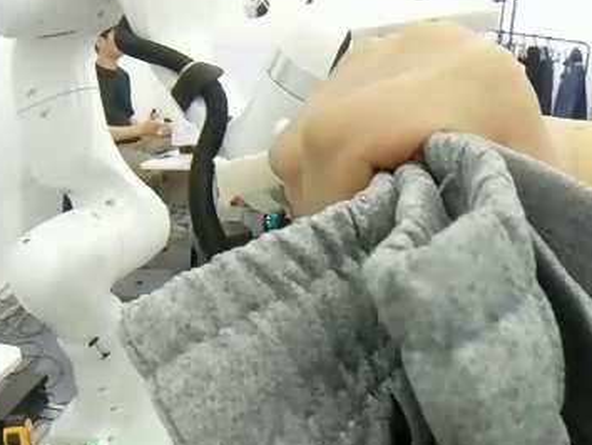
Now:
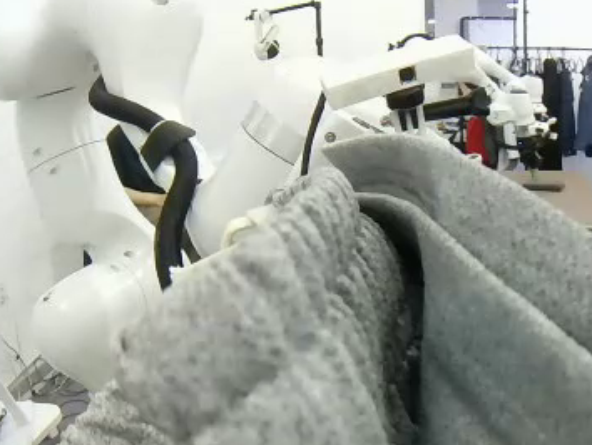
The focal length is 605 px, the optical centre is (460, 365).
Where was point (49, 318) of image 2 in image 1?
[28, 259]
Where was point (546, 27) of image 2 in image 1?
[534, 15]
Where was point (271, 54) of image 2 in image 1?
[260, 12]
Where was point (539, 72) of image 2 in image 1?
[522, 58]
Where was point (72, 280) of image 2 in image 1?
[54, 223]
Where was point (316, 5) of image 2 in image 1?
out of view
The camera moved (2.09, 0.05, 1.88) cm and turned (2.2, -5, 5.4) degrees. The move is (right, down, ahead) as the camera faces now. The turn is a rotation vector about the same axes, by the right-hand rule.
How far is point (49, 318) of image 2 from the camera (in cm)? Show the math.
In image 1: (28, 259)
Lens distortion: too large to triangulate
Depth: about 55.1 cm
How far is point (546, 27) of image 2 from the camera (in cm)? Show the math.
In image 1: (534, 15)
Lens distortion: too large to triangulate
Depth: about 382.9 cm
